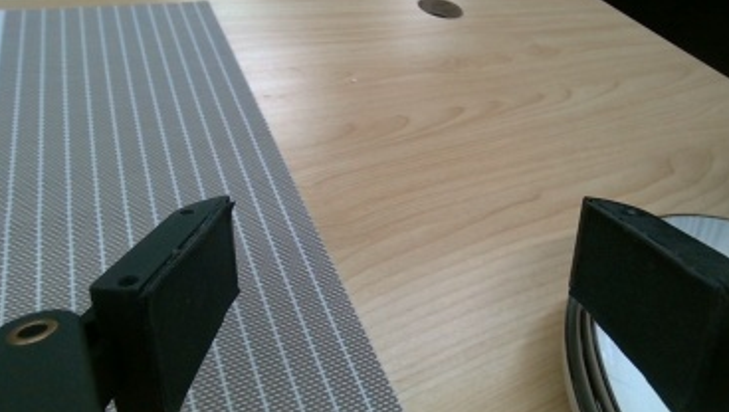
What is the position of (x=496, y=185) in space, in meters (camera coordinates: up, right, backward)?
(0.014, 0.085, -0.279)

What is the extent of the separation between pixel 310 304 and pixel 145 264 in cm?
13.7

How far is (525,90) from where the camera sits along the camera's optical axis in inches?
14.35

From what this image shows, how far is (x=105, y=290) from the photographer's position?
0.064 metres

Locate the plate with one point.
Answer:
(636,379)

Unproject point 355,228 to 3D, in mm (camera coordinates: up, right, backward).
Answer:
(-12, -5, -237)

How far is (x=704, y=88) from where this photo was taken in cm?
42.3

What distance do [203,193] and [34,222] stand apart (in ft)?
0.256

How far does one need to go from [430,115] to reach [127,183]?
205 millimetres

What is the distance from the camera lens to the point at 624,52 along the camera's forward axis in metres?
0.449

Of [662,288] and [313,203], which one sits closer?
[662,288]

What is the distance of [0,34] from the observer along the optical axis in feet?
0.989

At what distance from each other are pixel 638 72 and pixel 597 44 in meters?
0.054

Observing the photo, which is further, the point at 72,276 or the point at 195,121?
the point at 195,121

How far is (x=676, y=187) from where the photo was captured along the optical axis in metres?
0.309

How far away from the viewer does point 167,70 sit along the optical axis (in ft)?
1.000

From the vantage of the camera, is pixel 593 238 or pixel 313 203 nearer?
pixel 593 238

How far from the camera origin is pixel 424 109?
322mm
